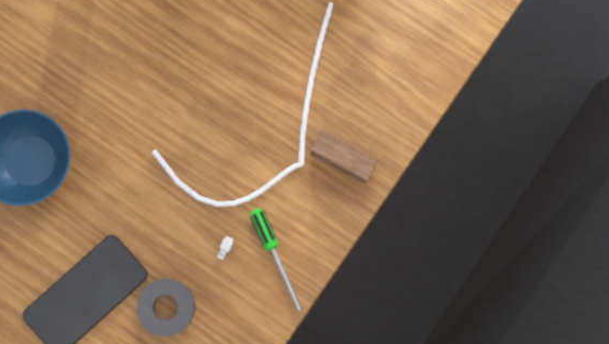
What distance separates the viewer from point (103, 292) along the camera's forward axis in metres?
1.116

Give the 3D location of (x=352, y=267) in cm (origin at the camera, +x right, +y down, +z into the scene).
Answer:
(10.0, 20.2, 186.9)

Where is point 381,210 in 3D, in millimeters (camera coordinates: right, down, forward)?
(164, 82, 1885)

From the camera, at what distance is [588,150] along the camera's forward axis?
1585 millimetres

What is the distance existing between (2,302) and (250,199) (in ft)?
1.122

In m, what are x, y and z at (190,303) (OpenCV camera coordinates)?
(-0.143, 0.165, 1.107)

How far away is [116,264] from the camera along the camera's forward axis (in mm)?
1121

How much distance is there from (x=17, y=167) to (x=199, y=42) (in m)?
0.288

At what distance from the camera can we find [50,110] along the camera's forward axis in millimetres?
1149

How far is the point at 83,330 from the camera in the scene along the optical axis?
3.643 feet

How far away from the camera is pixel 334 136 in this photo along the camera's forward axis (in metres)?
1.115

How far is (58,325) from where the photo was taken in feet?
3.643

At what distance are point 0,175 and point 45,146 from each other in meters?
0.068

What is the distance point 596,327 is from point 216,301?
45.7 centimetres

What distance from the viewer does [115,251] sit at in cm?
112.3

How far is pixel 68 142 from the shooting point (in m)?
1.105
